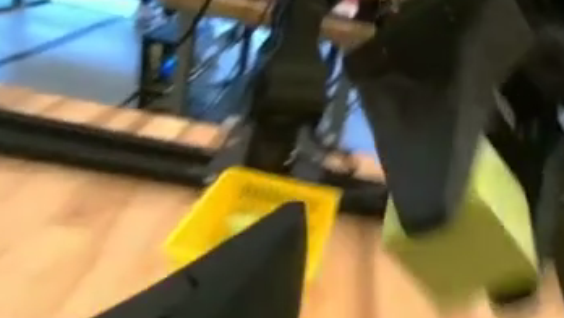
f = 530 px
Question: Point x=318, y=86 — depth in mm? A rough figure will do. Digits only.
Answer: 558

Question: What distance separates point x=389, y=39 from the camera in mm? A rough figure will do. Digits only.
Answer: 164

Question: What depth would a depth sensor at the camera report for point x=396, y=128 in mm? A rough figure will do. Digits only.
Answer: 156

Question: Is point x=446, y=161 nearer than 74 mm to the camera or not?
Answer: No

